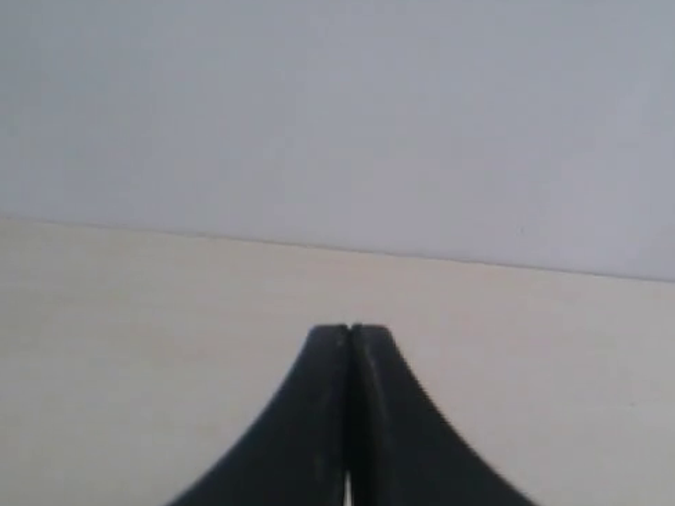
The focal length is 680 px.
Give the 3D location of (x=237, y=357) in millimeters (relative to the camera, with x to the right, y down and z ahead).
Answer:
(-80, 83, 556)

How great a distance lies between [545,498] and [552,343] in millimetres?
157

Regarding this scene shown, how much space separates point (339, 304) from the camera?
2.023 feet

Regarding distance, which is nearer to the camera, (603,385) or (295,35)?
(295,35)

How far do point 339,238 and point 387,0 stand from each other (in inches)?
9.52

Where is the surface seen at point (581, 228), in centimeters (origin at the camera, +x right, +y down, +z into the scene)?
(23.6, -2.4, 65.8)

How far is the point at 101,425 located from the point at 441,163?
1.138 feet

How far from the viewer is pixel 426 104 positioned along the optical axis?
0.57m

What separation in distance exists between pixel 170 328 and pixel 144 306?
3.5 cm

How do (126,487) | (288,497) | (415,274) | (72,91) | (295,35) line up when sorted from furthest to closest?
(415,274) > (72,91) > (295,35) > (126,487) > (288,497)

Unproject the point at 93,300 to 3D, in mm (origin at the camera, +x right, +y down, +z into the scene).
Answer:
(-205, 39, 583)

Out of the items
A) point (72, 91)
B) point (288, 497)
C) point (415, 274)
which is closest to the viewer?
point (288, 497)

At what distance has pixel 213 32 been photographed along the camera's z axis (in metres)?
0.53

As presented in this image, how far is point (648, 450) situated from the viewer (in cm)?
53.7

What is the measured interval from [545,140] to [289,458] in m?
0.56

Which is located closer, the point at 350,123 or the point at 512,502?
the point at 512,502

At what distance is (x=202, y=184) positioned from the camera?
0.63m

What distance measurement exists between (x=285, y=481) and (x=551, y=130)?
0.56 m

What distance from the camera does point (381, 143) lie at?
59.5 cm

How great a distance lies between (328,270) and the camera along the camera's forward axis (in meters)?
0.65

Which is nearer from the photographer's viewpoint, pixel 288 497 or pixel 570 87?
pixel 288 497

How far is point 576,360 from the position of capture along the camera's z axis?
23.69 inches

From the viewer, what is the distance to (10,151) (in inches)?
23.75
